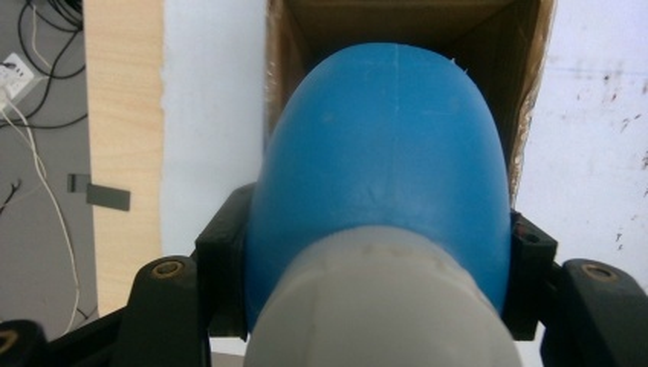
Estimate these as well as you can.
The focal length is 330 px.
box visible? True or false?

True.

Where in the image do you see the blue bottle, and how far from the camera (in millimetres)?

(x=382, y=167), 70 millimeters

